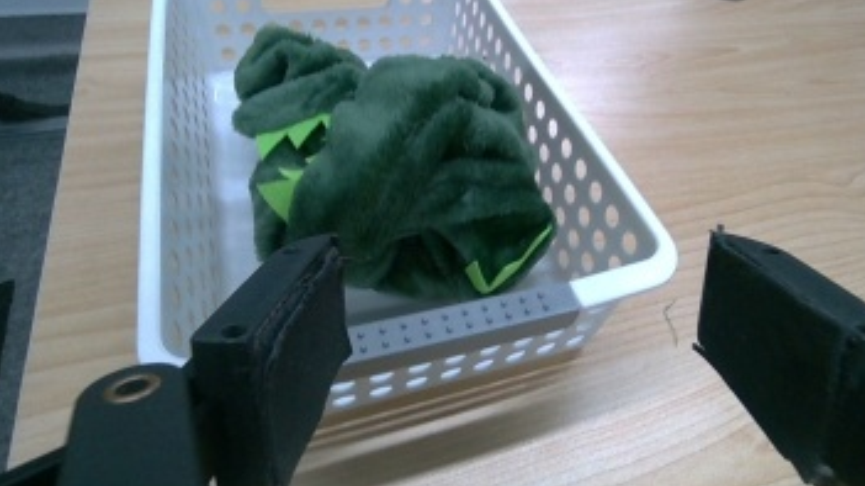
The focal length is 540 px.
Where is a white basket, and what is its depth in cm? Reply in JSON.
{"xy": [422, 344], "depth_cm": 15.4}
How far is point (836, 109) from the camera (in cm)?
40.8
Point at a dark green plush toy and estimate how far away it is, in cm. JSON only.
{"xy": [397, 168], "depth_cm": 18.5}
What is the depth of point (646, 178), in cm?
32.8
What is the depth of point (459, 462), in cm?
20.5
